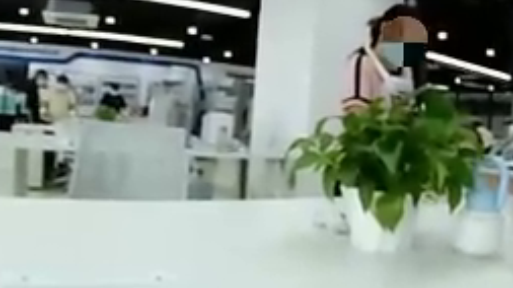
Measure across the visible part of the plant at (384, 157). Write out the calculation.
Physical size ≈ 21.6 cm
Edge pixels: (367, 107), (403, 213)
Size in the image = √((403 − 367)² + (213 − 107)²) = 112 px
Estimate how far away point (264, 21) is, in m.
4.00
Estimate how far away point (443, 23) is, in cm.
454.8
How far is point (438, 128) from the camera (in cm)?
76.1
